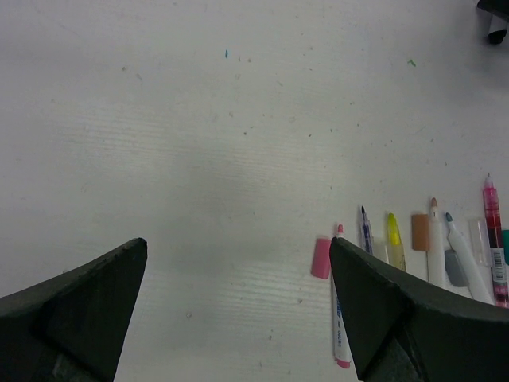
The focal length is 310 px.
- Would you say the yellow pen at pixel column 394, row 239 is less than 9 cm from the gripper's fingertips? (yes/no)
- No.
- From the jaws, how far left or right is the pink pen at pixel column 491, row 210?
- Right by 21.2 cm.
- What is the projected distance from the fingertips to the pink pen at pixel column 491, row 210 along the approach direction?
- 8.6 cm.
